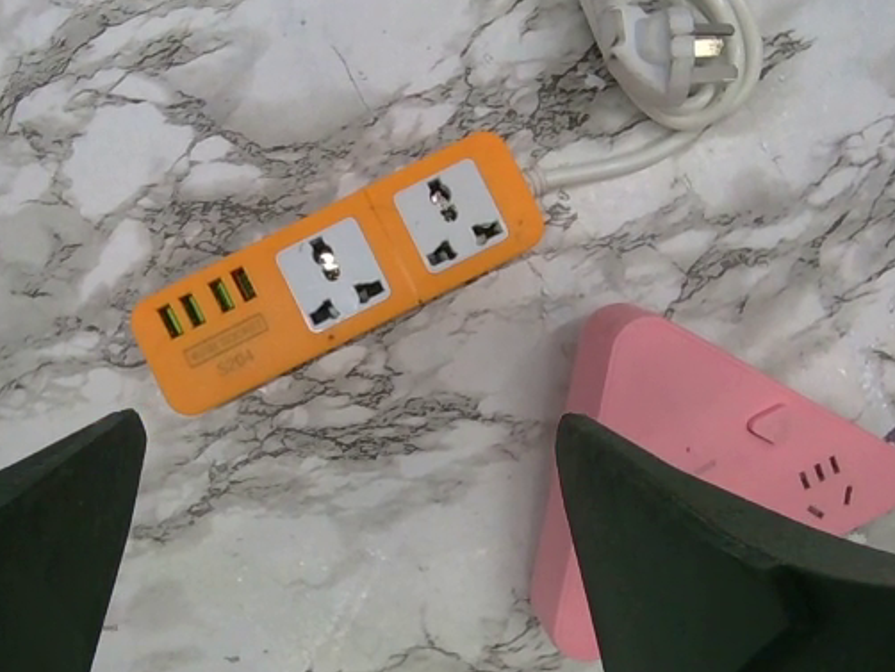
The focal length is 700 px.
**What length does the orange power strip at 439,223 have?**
Around 158 millimetres

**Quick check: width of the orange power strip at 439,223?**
Around 49 millimetres

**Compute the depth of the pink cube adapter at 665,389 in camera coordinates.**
Around 249 millimetres

